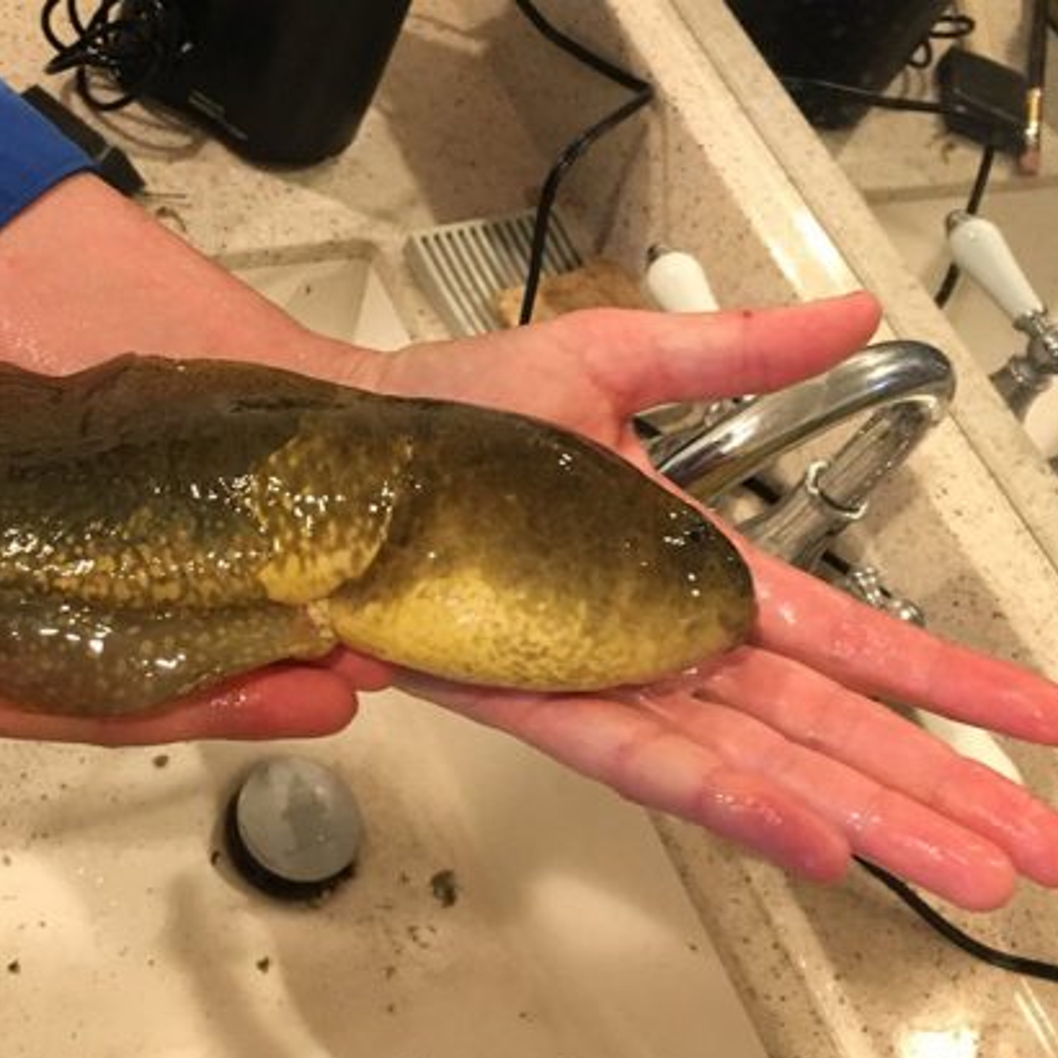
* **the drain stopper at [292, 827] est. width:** 5 centimetres
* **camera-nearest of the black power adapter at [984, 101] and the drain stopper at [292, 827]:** the drain stopper
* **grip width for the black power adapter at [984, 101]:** 5 centimetres
